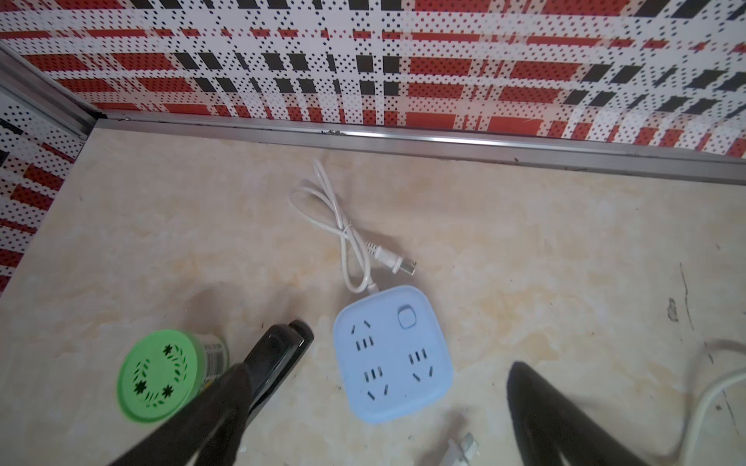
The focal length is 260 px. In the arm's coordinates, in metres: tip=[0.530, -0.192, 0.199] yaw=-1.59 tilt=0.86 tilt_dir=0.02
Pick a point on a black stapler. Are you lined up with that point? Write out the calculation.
Black stapler: at (278, 354)
Spot straight below the gripper: (384, 361)
Gap right in the image ~ -0.091 m
Gap up in the image ~ 0.006 m
Image right, in the arm's axes = (cos(yaw), sin(yaw)) = (cos(-1.59), sin(-1.59)) = (-0.019, -1.000)
Image up, in the arm's axes = (-sin(yaw), cos(yaw)) = (1.000, -0.019)
Move = gap right * image right + gap up * image up = -0.091 * (-0.019, -1.000) + 0.006 * (1.000, -0.019) = (0.008, 0.091) m
Goal = tip + move = (0.530, -0.192) + (0.008, 0.091) = (0.538, -0.101) m
Distance to move = sqrt(0.008**2 + 0.091**2) = 0.091 m
Lined up (within 0.02 m)? 0.091 >= 0.02, so no
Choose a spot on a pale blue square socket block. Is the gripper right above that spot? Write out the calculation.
Pale blue square socket block: at (393, 354)
Spot straight below the gripper: (384, 361)
Gap right in the image ~ 0.008 m
Gap up in the image ~ 0.005 m
Image right, in the arm's axes = (cos(yaw), sin(yaw)) = (cos(-1.59), sin(-1.59)) = (-0.019, -1.000)
Image up, in the arm's axes = (-sin(yaw), cos(yaw)) = (1.000, -0.019)
Move = gap right * image right + gap up * image up = 0.008 * (-0.019, -1.000) + 0.005 * (1.000, -0.019) = (0.005, -0.008) m
Goal = tip + move = (0.530, -0.192) + (0.005, -0.008) = (0.535, -0.200) m
Distance to move = sqrt(0.005**2 + (-0.008)**2) = 0.009 m
Lined up (within 0.02 m)? 0.009 < 0.02, so yes
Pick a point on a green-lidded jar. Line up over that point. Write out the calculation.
Green-lidded jar: at (159, 375)
Spot straight below the gripper: (384, 361)
Gap right in the image ~ -0.190 m
Gap up in the image ~ -0.008 m
Image right, in the arm's axes = (cos(yaw), sin(yaw)) = (cos(-1.59), sin(-1.59)) = (-0.019, -1.000)
Image up, in the arm's axes = (-sin(yaw), cos(yaw)) = (1.000, -0.019)
Move = gap right * image right + gap up * image up = -0.190 * (-0.019, -1.000) + (-0.008) * (1.000, -0.019) = (-0.004, 0.190) m
Goal = tip + move = (0.530, -0.192) + (-0.004, 0.190) = (0.526, -0.002) m
Distance to move = sqrt((-0.004)**2 + 0.190**2) = 0.190 m
Lined up to begin with (within 0.02 m)? 0.190 >= 0.02, so no
